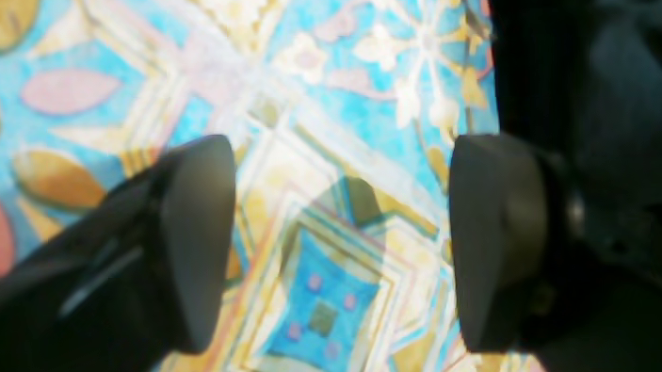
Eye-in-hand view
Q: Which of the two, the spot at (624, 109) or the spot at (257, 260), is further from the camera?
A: the spot at (624, 109)
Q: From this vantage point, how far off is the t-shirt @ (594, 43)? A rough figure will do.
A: 17cm
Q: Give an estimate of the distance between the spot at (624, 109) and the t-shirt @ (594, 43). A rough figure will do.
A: 3cm
